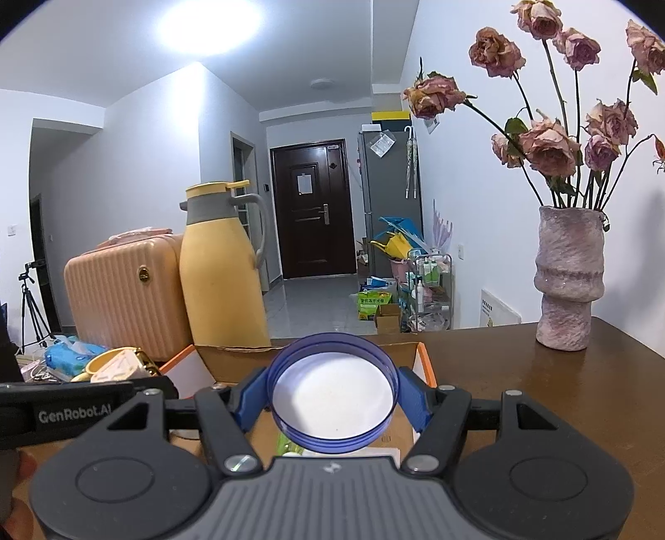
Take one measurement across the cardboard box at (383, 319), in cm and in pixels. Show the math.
Actual span ~ 18.2 cm
Edge pixels: (374, 319), (400, 319)
Span in pixels = 400 - 374 = 26 px
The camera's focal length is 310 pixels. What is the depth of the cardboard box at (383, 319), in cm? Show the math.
Depth = focal length * actual span / span in pixels = 310 * 18.2 / 26 = 217.0 cm
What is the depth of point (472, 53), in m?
0.276
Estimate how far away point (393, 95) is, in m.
3.018
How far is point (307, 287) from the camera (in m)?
4.313
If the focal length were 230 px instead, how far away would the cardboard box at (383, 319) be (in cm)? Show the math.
Depth = focal length * actual span / span in pixels = 230 * 18.2 / 26 = 161.0 cm
